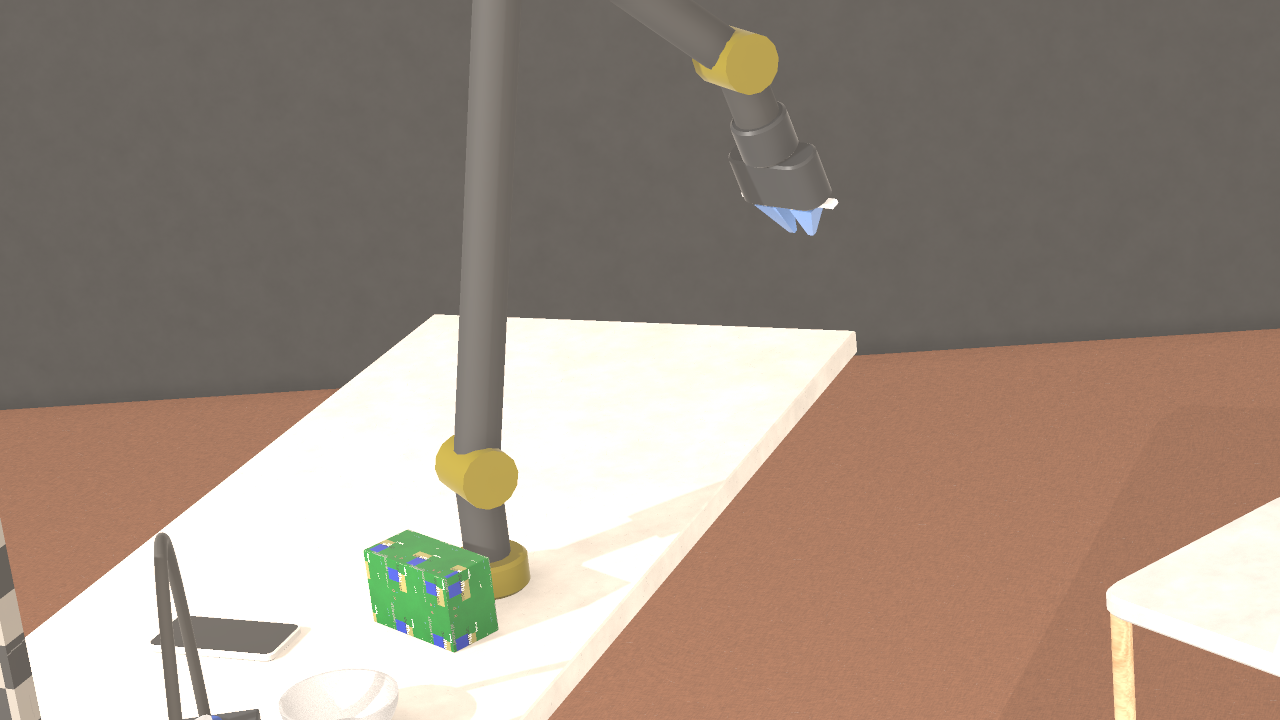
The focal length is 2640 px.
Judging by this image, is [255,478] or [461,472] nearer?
[461,472]

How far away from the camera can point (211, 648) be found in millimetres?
2581

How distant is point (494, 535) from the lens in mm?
2630

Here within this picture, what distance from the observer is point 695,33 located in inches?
101.15

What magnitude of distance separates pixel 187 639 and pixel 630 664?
216.6 cm

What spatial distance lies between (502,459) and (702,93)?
2978 mm

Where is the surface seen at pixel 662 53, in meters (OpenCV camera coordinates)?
(0.047, -0.635, 5.471)

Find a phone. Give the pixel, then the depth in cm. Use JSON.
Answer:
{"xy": [234, 638], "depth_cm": 259.7}

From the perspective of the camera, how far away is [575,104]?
5527 mm

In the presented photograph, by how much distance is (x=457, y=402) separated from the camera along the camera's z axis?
2.599m

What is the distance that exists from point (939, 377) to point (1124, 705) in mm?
2043

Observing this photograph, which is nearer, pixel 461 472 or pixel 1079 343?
pixel 461 472

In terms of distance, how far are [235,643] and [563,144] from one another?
3.072 m

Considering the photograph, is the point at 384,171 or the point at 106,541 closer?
the point at 106,541

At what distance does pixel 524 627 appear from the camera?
2.572 m

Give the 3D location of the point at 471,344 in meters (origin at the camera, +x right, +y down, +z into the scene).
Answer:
(-0.164, -0.015, 2.571)

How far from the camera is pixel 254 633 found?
8.540 feet

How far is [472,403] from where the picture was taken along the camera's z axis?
258.6cm
